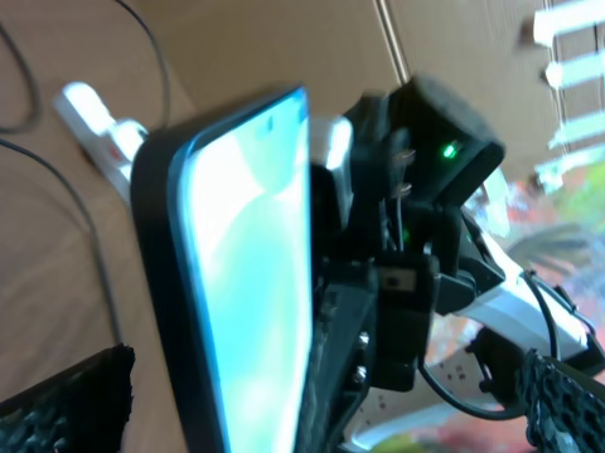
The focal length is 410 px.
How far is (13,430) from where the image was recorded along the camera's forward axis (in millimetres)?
64

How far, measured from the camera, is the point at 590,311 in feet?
3.863

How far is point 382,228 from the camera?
170 millimetres

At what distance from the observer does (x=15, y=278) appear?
0.371 meters

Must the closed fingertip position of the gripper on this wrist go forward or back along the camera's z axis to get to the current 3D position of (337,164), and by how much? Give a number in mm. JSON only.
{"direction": "forward", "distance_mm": 43}

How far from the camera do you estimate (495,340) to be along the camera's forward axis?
444mm

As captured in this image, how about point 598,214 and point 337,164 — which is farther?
point 598,214

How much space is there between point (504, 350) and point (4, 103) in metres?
0.580

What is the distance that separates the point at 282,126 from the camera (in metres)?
0.090

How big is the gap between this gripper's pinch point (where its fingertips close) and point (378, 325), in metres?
0.100

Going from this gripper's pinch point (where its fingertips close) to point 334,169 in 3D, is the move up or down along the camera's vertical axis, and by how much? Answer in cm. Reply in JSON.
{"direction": "up", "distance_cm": 5.3}

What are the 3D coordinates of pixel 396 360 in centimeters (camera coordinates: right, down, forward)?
(4.5, 6.4, 19.2)

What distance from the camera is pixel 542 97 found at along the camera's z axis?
2.812 ft

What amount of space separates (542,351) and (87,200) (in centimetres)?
51.4

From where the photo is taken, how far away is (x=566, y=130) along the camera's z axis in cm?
89.2

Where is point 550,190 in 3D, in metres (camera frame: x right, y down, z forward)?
(0.618, -0.090, 0.974)

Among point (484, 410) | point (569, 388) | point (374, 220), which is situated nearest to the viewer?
point (569, 388)

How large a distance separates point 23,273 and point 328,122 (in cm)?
35.6

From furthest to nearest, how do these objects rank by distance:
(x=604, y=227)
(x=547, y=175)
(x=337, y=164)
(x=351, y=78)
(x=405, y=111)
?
(x=604, y=227)
(x=547, y=175)
(x=351, y=78)
(x=405, y=111)
(x=337, y=164)

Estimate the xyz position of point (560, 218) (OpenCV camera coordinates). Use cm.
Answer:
(67.1, -2.1, 101.4)

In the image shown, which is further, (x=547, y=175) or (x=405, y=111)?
(x=547, y=175)

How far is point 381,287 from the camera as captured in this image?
184 millimetres

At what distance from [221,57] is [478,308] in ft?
2.409

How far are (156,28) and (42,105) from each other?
427 mm

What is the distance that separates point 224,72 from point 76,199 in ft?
1.604

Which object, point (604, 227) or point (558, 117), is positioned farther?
point (604, 227)

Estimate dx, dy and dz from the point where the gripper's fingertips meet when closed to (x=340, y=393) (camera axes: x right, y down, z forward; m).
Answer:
(0.008, 0.029, 0.059)
